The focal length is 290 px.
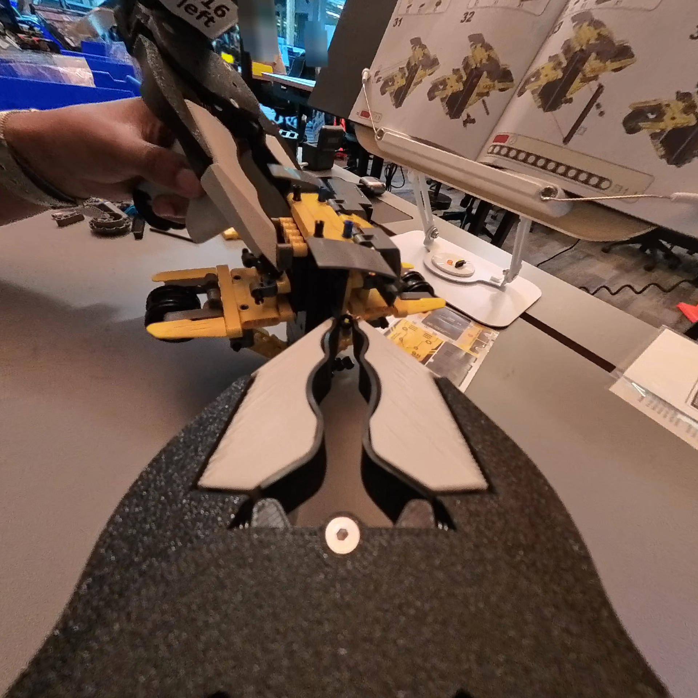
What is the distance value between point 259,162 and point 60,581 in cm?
25.9

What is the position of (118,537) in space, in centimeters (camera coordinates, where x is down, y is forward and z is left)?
(3.5, 5.5, 4.3)

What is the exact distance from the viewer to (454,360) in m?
0.28

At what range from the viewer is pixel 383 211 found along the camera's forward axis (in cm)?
56.9

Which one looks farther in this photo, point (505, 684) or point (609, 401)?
point (609, 401)

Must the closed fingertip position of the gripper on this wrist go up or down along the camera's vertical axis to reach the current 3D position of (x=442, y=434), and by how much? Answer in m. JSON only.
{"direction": "down", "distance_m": 0.037}

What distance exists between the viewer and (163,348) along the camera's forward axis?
237 mm

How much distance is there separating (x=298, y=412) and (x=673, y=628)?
23.8 centimetres

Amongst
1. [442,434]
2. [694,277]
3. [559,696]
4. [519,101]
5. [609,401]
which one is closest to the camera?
[559,696]

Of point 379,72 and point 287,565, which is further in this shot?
point 379,72

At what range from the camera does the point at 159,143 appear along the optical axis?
0.642ft

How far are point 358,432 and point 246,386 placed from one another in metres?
0.14

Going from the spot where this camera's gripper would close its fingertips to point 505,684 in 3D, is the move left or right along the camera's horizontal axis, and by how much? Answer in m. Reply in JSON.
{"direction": "right", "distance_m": 0.020}

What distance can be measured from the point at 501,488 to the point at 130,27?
294 mm

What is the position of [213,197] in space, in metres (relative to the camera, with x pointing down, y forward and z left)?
(-0.083, 0.162, 0.075)

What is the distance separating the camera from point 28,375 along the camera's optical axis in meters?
0.20

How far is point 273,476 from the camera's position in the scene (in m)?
0.07

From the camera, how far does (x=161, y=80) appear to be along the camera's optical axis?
0.490 feet

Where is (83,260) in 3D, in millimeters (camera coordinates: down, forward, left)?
(-91, 303, 275)

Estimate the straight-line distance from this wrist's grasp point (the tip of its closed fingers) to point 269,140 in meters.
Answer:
0.16

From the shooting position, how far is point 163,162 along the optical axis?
0.18 metres

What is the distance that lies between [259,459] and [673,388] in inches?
16.91

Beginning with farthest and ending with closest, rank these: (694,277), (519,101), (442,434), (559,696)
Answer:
1. (694,277)
2. (519,101)
3. (442,434)
4. (559,696)

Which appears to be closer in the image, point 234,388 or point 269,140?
point 234,388

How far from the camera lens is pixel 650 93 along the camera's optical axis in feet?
0.64

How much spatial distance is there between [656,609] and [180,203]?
1.253 feet

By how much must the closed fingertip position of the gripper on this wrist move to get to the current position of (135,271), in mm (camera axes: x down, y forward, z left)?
(-67, 153, 223)
